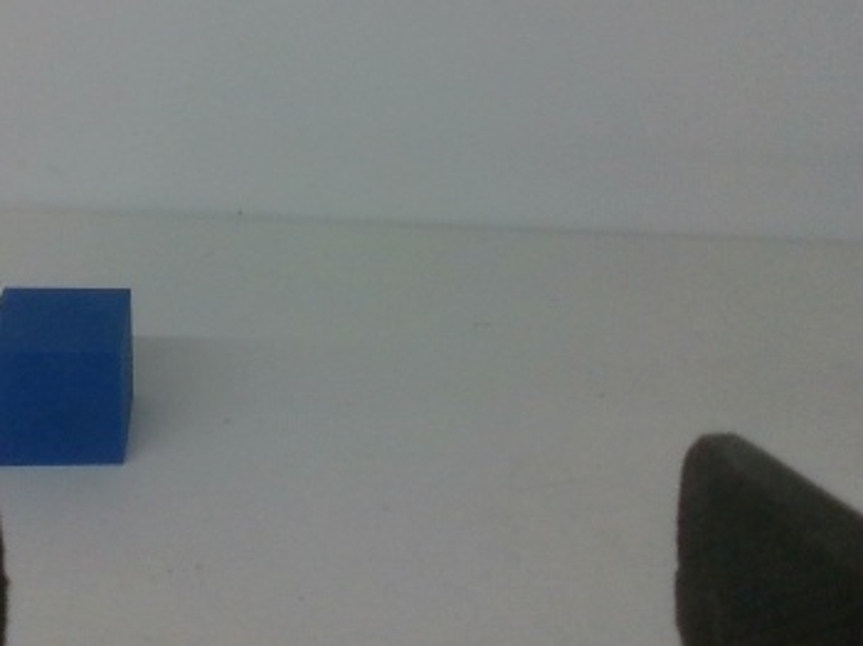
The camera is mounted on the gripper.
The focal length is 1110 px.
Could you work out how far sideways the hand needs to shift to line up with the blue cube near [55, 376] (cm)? Roughly 10.0 centimetres to the left for the blue cube near [55, 376].
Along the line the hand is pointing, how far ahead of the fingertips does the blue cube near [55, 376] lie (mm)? 271 millimetres along the approach axis.
